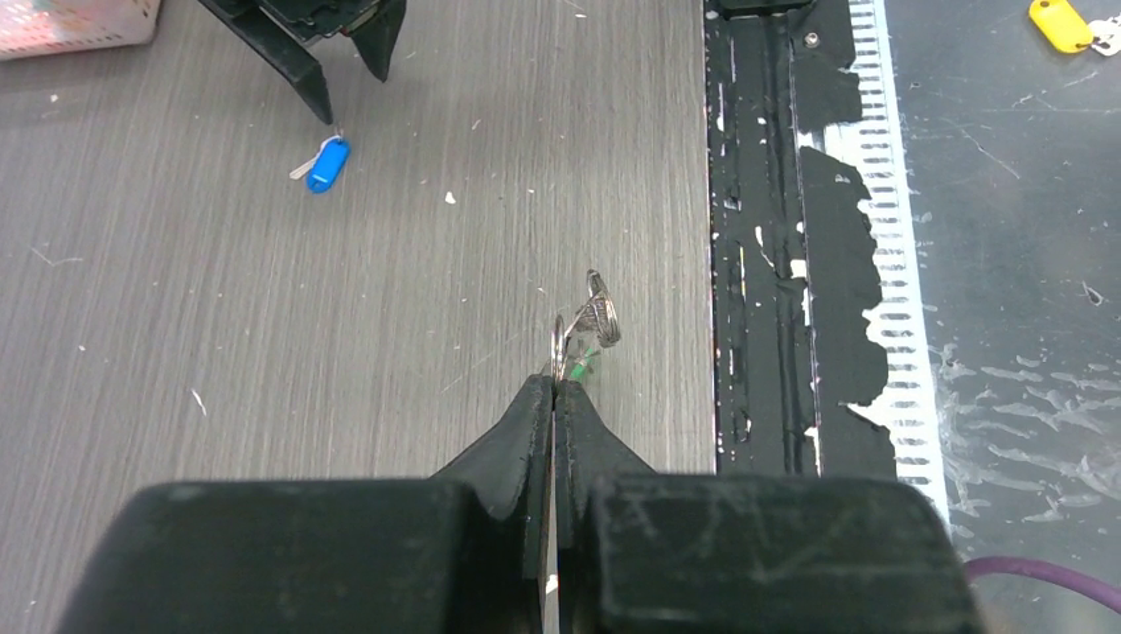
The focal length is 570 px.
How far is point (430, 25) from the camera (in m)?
0.48
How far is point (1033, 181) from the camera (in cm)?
36.1
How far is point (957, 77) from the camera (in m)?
0.39
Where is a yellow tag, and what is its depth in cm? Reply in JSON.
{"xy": [1068, 32], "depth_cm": 37.8}
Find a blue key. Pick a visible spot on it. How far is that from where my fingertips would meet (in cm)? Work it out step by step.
Where the fingertips would meet: pixel (550, 389), depth ≈ 14.9 cm
Blue key: pixel (324, 172), depth ≈ 45.2 cm
Forward = object depth − fingertip depth = 45.2 − 14.9 = 30.3 cm
Right of the fingertips ≈ -18.5 cm
Down from the fingertips ≈ -13.6 cm
Total distance = √(forward² + right² + down²) = √(30.3² + (-18.5)² + (-13.6)²) = 38.0 cm
